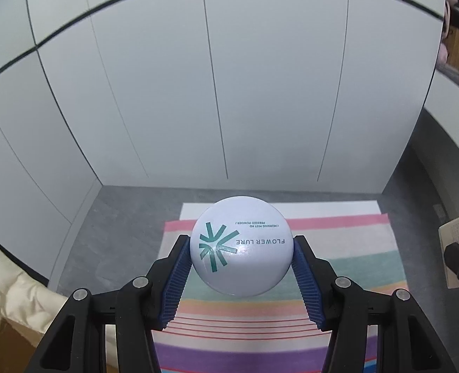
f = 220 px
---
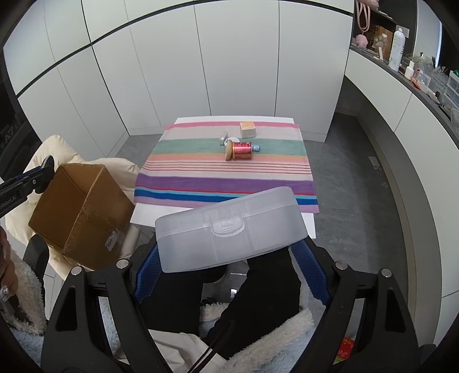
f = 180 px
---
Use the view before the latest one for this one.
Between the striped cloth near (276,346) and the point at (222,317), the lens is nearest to the striped cloth near (276,346).
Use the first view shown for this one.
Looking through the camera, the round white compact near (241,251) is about 108 millimetres away.
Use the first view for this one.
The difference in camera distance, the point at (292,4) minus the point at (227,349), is 151 millimetres.
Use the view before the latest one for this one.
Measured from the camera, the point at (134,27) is 576 millimetres away.
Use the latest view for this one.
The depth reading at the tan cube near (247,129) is 630 millimetres.
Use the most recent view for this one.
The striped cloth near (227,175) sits 561 millimetres from the camera.
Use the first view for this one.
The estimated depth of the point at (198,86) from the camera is 759 millimetres.
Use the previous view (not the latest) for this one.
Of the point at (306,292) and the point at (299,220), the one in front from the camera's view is the point at (306,292).
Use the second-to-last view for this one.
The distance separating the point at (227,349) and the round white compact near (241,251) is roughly 352 millimetres.
